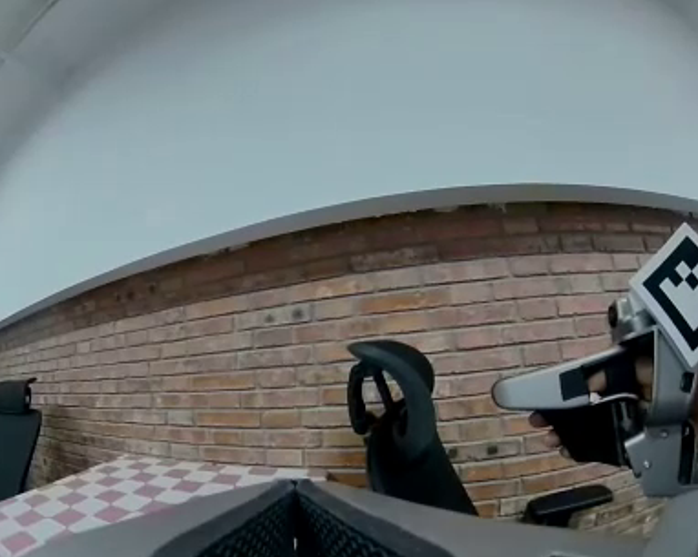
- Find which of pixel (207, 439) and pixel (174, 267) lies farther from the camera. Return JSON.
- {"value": "pixel (174, 267)"}
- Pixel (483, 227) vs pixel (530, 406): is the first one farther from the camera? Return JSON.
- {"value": true}
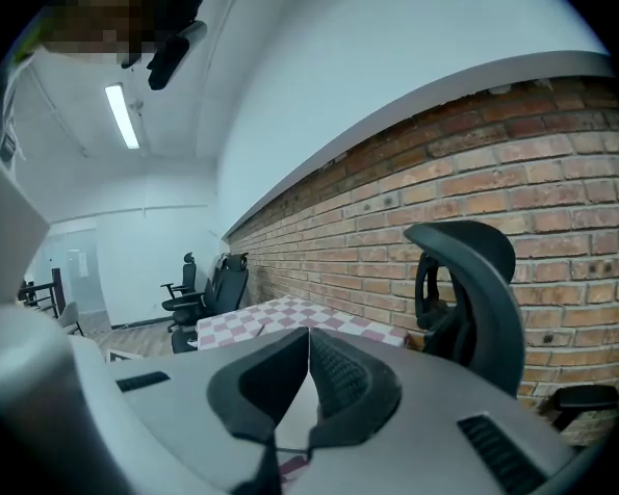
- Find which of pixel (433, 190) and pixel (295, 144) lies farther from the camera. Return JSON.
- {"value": "pixel (295, 144)"}
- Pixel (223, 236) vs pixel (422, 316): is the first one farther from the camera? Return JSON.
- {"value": true}
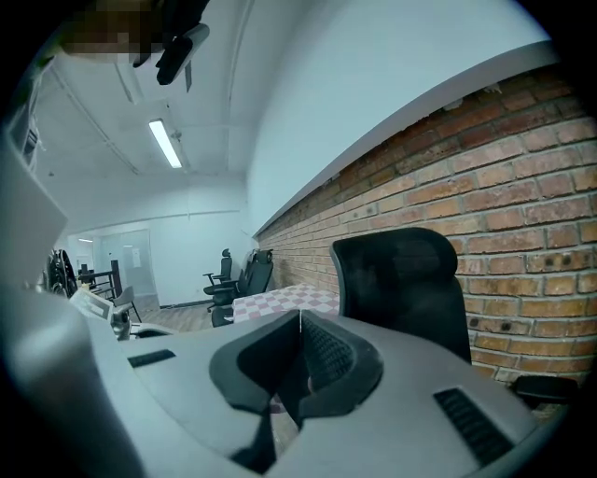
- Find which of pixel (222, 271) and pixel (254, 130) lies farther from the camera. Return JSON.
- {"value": "pixel (222, 271)"}
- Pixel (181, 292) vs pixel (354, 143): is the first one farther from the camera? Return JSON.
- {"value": true}
